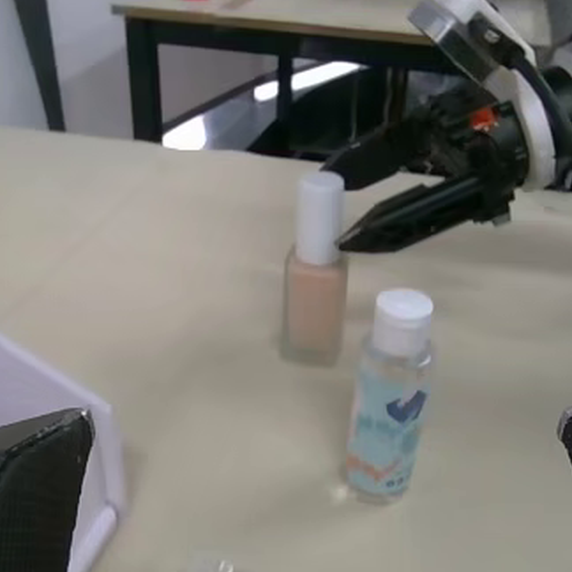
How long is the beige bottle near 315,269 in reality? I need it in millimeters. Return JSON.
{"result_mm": 111}
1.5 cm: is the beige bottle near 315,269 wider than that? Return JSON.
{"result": true}
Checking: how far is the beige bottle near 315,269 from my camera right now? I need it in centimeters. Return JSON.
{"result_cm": 37.7}
